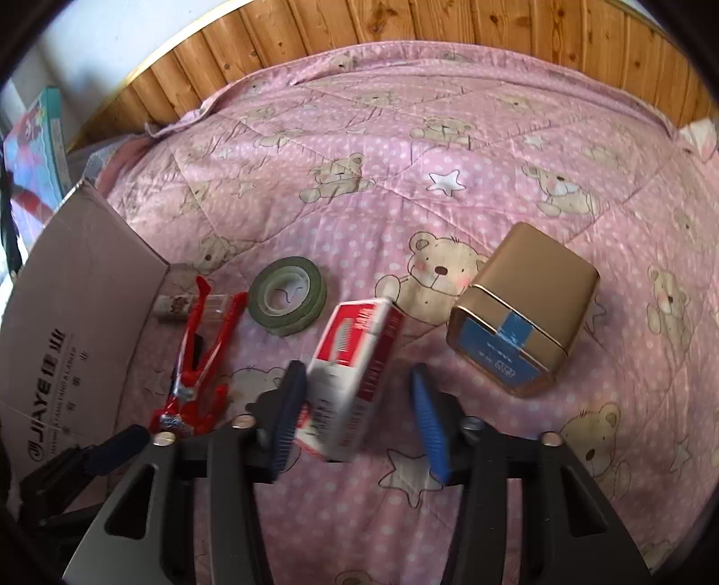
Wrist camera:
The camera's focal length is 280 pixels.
Please report the distance between the lens and the staple box at pixel (355,374). I need it in m. 0.102m
Let me know the depth of the green tape at pixel (290,297). I need it in m. 0.161m
Find the distance between the staple box at pixel (355,374) and the green tape at pixel (290,297). I need it in m. 0.076m
I'd like to know the distance between point (275,139) and the gold tin at pixel (526,311). I need it in m. 0.311m
The gold tin at pixel (526,311) is how far from the camera? I need it in m. 0.082m
Estimate depth: point (545,252). I need it in m. 0.089m
I'd like the distance from the camera to point (275,139). I need it in m. 0.276m
